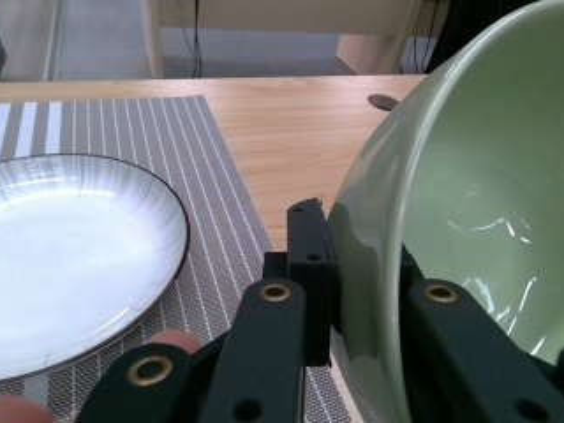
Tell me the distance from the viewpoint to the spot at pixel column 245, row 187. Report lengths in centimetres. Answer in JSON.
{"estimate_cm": 34.9}
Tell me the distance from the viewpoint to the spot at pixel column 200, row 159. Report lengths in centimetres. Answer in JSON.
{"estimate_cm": 37.3}
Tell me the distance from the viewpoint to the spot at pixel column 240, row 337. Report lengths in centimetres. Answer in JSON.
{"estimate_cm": 6.1}
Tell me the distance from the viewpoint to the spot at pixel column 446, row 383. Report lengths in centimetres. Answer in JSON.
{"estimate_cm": 5.5}
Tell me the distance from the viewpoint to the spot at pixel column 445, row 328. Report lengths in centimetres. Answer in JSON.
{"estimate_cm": 6.0}
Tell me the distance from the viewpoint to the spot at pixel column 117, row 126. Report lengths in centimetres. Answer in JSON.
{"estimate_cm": 39.4}
